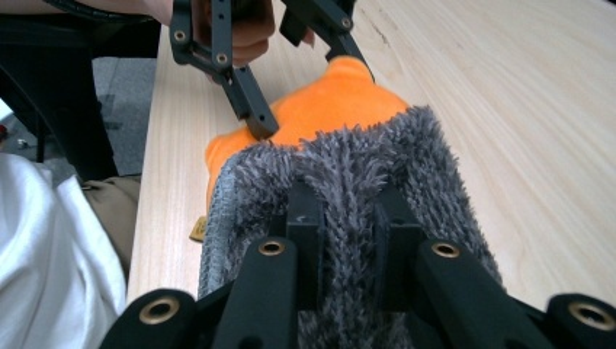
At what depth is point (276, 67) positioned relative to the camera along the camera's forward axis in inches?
13.48

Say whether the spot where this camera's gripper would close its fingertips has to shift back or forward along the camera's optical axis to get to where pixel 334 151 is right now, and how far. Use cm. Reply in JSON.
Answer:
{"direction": "back", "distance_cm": 2.3}

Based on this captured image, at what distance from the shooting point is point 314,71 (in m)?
0.34

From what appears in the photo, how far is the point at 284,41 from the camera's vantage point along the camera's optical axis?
0.38 metres

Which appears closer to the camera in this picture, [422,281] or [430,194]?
[422,281]

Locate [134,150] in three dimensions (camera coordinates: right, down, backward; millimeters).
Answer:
(-644, -89, -1168)

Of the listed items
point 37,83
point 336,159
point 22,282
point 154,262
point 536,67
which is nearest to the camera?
point 336,159

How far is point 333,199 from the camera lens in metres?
0.08

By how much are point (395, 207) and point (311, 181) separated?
0.92 inches

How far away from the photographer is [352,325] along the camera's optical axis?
0.253 ft

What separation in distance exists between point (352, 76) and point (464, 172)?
0.458 feet

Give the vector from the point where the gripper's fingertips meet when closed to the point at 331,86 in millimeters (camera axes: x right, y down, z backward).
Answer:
(3, -50, -42)

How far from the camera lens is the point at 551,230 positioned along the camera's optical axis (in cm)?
21.5

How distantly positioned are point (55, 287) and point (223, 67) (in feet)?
0.75

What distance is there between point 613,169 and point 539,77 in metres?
0.12

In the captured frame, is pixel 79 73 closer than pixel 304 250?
No

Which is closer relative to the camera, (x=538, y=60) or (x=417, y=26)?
(x=538, y=60)

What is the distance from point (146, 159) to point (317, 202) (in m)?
0.23

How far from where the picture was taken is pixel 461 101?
304 mm

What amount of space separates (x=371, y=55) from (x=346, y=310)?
331 mm

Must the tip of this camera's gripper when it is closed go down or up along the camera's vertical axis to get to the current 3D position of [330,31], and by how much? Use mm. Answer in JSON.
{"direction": "up", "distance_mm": 93}

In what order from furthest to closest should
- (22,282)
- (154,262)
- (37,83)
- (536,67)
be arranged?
(37,83)
(536,67)
(22,282)
(154,262)

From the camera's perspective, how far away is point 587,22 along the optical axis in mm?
400

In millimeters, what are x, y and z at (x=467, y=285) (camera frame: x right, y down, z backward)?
(29, 20, -57)

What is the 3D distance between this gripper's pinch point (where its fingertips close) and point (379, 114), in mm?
40

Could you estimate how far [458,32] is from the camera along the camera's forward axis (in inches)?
15.28

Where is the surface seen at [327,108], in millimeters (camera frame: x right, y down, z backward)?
(9, -31, -147)
